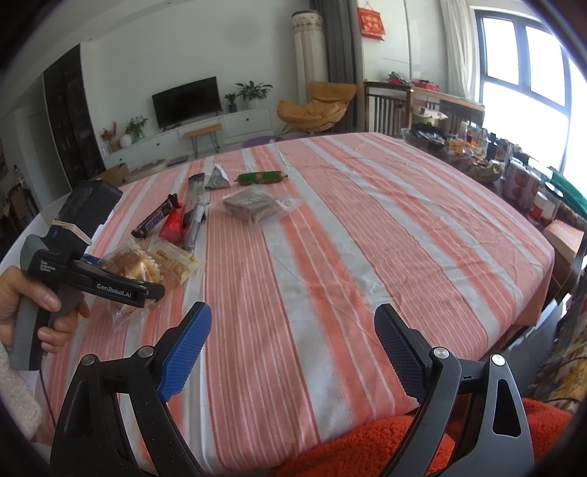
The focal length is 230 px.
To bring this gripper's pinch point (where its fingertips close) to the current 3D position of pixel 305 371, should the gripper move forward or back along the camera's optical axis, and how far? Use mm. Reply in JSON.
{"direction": "forward", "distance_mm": 39}

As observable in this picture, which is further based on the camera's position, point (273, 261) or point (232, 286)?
point (273, 261)

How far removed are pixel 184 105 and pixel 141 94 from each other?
69.1cm

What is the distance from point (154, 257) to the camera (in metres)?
0.28

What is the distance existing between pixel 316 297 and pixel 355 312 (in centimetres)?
4.3

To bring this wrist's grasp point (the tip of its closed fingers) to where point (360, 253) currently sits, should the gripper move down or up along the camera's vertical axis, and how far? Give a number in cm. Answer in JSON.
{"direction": "up", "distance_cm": 2.4}

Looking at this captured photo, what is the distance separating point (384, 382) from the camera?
150mm

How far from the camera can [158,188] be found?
0.51m

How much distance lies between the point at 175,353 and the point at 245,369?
0.401ft

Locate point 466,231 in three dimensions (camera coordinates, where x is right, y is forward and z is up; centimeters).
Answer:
(27.7, 27.8, 1.8)

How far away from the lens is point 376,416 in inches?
5.04

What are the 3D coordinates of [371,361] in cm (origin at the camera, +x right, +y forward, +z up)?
(7.0, 16.7, -10.2)

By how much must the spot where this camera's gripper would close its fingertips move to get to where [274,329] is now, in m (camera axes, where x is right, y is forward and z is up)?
(-0.016, 0.074, -0.045)

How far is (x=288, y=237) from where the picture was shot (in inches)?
12.06

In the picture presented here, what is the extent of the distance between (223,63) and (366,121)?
6.438 ft

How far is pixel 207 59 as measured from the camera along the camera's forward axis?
6.696 ft

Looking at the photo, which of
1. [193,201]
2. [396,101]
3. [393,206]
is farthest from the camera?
[396,101]

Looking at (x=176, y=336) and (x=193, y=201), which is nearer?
(x=176, y=336)

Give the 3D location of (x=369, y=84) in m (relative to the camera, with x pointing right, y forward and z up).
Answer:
(0.846, 1.872, 1.689)

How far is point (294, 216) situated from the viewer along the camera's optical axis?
0.34 m

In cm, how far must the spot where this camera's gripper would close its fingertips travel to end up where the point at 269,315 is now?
9.6

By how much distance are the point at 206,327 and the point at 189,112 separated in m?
3.15

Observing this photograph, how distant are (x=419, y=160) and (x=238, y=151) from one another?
20.97 inches

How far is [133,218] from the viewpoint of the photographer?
0.41 metres

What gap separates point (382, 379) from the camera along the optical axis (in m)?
0.15

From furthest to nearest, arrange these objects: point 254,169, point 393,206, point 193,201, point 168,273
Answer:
point 254,169 → point 193,201 → point 393,206 → point 168,273

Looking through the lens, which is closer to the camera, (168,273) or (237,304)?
(237,304)
